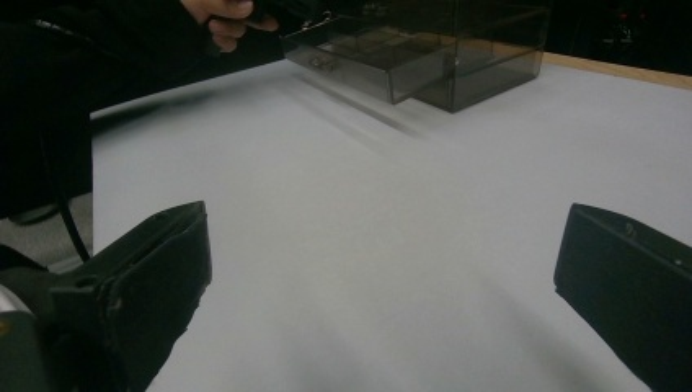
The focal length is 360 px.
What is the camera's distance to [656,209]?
0.701 ft

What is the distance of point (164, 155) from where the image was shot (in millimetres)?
348

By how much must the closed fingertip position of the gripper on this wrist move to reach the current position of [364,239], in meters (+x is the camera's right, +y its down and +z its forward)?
(0.003, 0.021, 0.109)

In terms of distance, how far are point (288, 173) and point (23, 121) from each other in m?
0.29

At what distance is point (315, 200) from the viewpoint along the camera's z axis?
260 mm

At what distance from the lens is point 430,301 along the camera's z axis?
18.1 cm

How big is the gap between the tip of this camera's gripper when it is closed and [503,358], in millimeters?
97

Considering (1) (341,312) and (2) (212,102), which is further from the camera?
(2) (212,102)

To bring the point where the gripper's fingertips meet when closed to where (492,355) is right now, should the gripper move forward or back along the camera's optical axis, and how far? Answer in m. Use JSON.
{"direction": "forward", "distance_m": 0.042}

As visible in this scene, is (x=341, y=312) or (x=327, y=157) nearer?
(x=341, y=312)

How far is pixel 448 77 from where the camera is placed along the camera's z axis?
327 millimetres

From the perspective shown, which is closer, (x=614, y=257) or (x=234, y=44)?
(x=614, y=257)

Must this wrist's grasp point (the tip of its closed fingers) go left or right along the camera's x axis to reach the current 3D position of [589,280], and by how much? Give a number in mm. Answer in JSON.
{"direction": "right", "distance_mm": 48}

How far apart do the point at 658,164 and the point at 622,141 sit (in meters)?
0.04

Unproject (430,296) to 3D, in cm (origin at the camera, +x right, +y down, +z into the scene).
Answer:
(4.4, 5.2, 18.3)

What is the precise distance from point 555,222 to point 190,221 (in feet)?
0.69

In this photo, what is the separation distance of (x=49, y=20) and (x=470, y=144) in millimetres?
414

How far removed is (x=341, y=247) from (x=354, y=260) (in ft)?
0.05

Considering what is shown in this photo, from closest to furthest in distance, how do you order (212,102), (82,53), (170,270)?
(170,270) → (82,53) → (212,102)

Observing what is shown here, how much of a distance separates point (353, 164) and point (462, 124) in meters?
0.11

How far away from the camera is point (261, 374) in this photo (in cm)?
16.0

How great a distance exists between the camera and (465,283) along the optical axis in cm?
18.7

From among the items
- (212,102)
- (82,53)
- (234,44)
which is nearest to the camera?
(82,53)

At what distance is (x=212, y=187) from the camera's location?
0.29 meters

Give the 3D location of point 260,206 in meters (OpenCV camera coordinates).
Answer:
(-0.063, 0.008, 0.262)

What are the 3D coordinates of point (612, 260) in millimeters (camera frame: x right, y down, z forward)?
(58, 14, 76)

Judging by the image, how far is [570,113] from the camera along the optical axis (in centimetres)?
32.1
